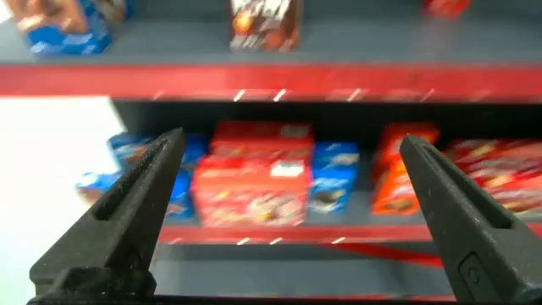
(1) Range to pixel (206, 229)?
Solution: 26.3 in
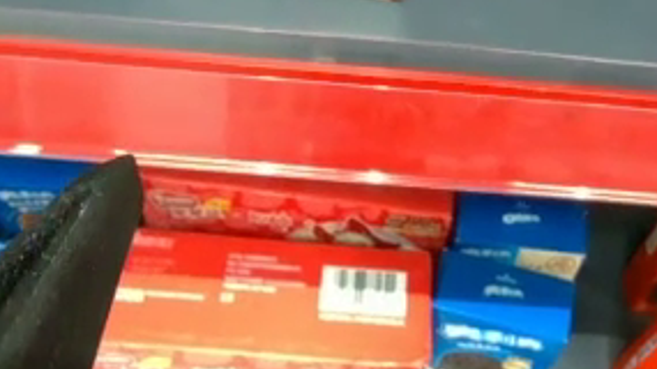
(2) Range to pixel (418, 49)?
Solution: 9.8 in
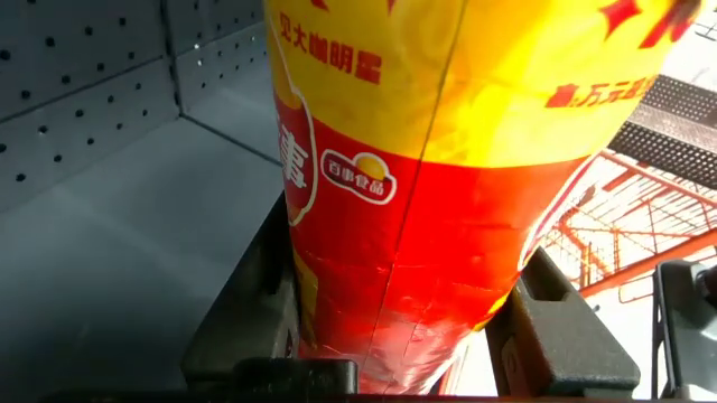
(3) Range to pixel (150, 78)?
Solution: 11.6 in
